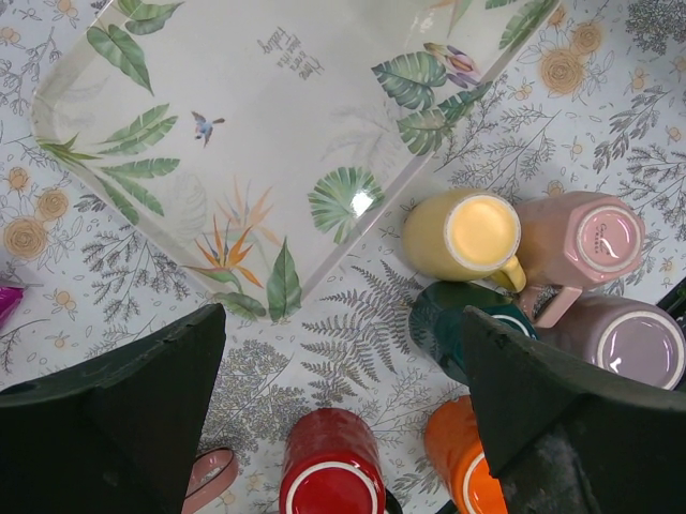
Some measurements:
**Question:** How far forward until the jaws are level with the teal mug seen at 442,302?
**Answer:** 0.113 m

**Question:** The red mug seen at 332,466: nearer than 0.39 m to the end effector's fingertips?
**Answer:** Yes

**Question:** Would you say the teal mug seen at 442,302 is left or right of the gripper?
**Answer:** Right

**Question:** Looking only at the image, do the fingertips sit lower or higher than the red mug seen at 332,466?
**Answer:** Higher

